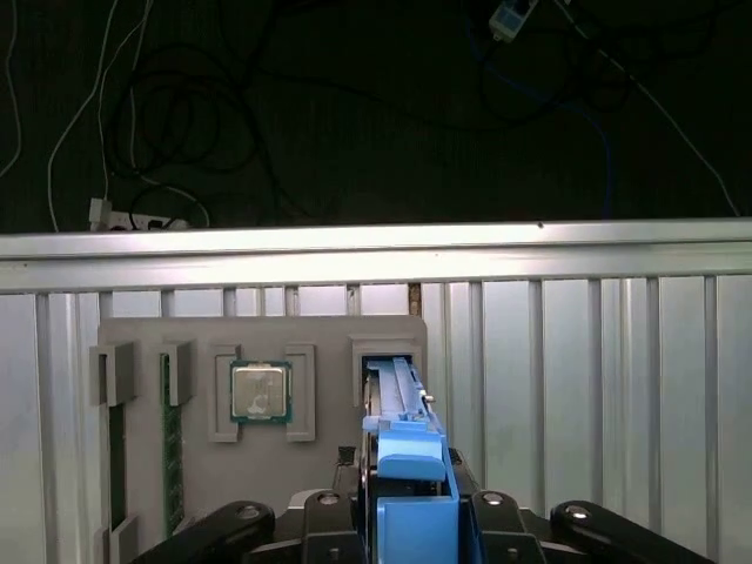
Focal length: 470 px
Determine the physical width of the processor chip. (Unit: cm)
about 3.4 cm
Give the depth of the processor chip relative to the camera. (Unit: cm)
about 28.1 cm
